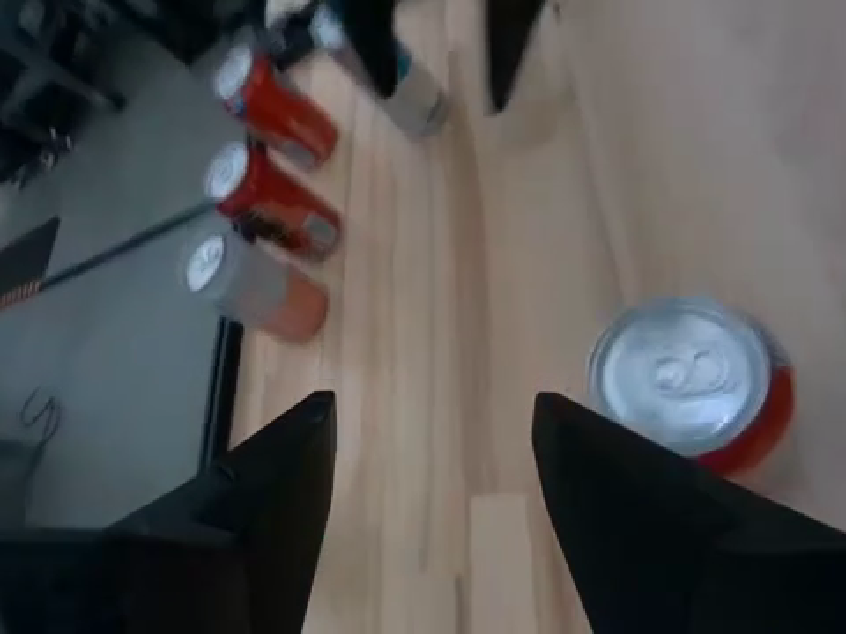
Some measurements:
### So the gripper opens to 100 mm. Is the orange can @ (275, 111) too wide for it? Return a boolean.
False

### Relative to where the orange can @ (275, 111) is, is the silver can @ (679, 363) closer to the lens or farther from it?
Closer.

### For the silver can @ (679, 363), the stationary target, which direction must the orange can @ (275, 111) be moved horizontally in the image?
Right.

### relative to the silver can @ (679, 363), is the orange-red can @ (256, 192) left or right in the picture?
Left.

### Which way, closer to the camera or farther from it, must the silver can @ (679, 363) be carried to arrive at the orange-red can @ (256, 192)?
Farther.

